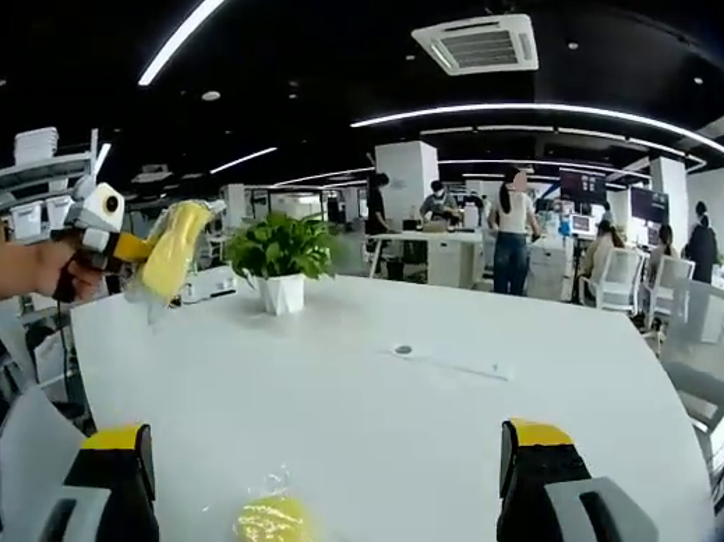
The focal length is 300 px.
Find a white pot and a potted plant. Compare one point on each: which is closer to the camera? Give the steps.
White pot: pixel (283, 293), depth ≈ 91.6 cm
Potted plant: pixel (279, 251), depth ≈ 82.7 cm
Depths: 82.7 < 91.6
Answer: potted plant
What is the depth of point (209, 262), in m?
5.70
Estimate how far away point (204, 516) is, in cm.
24.9
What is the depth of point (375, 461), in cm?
34.1
